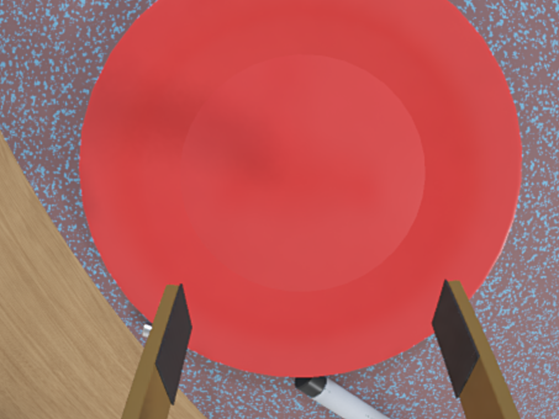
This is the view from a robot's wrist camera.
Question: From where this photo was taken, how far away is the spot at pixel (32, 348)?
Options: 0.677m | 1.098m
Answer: 1.098m

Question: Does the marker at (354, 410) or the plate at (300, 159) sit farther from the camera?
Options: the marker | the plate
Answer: the marker

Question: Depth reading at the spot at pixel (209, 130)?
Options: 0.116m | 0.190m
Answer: 0.190m

